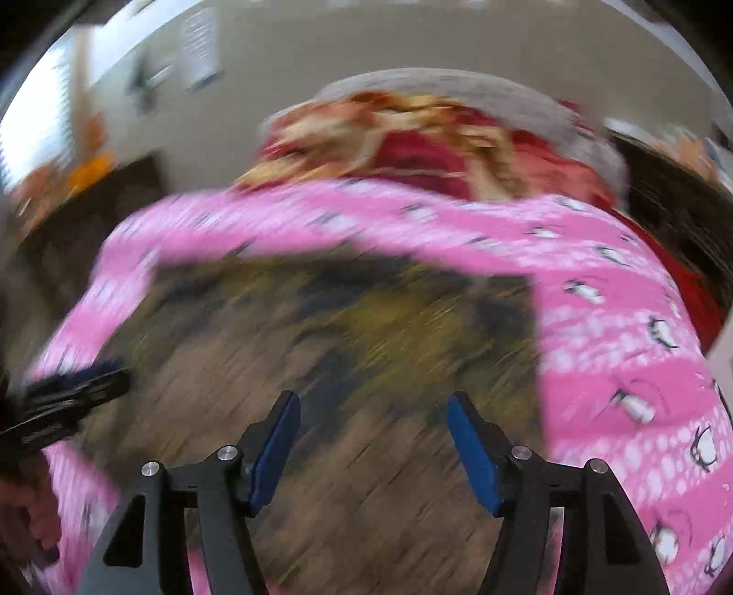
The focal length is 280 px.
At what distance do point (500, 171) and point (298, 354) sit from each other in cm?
71.0

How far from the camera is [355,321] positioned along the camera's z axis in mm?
227

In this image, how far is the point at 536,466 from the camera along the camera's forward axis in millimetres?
62

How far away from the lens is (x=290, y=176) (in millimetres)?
456

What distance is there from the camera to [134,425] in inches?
6.32

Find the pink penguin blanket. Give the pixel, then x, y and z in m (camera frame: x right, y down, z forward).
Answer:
(609, 330), at (0.239, 0.011, 0.206)

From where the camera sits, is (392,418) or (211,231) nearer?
(392,418)

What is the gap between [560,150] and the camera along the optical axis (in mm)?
639

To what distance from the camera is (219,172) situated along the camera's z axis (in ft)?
4.233

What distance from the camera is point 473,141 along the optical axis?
1.976ft

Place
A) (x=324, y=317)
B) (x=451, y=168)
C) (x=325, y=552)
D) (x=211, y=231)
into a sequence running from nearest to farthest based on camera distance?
1. (x=325, y=552)
2. (x=324, y=317)
3. (x=211, y=231)
4. (x=451, y=168)

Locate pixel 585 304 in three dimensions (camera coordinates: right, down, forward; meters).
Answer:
(0.225, -0.016, 0.231)

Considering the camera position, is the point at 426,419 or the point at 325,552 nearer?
the point at 325,552

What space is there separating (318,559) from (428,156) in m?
0.753

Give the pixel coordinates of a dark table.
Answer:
(128, 192)

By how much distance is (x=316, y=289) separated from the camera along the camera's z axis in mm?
252

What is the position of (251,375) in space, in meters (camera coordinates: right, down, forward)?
(-0.089, 0.042, 0.200)

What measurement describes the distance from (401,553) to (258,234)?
340 mm

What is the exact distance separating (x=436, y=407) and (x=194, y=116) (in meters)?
1.644
